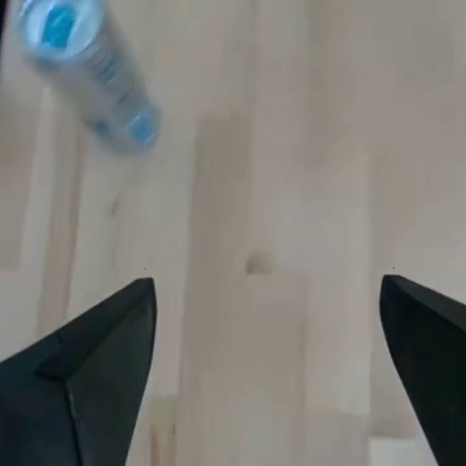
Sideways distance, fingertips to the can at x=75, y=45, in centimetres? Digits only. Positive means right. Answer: -9.4
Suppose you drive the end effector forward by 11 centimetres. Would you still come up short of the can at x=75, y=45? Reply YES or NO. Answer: YES.
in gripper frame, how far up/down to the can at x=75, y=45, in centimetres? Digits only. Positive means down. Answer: -7.1
